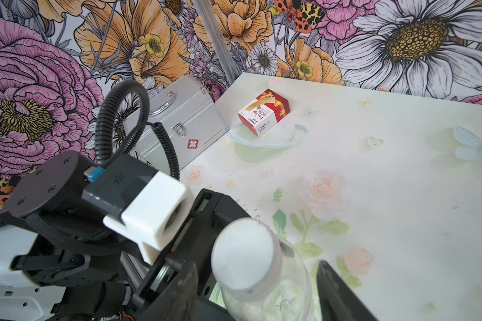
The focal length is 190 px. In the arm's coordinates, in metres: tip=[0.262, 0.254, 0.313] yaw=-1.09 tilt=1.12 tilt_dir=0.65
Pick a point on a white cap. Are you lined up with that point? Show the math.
White cap: pixel (244, 253)
Going straight down, the gripper lands at: (257, 268)
Gap right in the picture ≈ -0.009 m
Gap up in the picture ≈ 0.007 m
Picture right, in the arm's axes = (cos(yaw), sin(yaw)) = (cos(-1.09), sin(-1.09)) = (0.462, -0.887)
Picture up, in the arm's axes = (-sin(yaw), cos(yaw)) = (0.887, 0.462)
Move = gap right × picture right + gap up × picture up = -0.009 × (0.462, -0.887) + 0.007 × (0.887, 0.462) = (0.002, 0.011) m
Target = tip + move = (0.262, 0.254) + (0.002, 0.011) = (0.264, 0.265) m
Length of the move = √(0.002² + 0.011²) = 0.011 m
Lined up (within 0.02 m)? 0.011 < 0.02, so yes
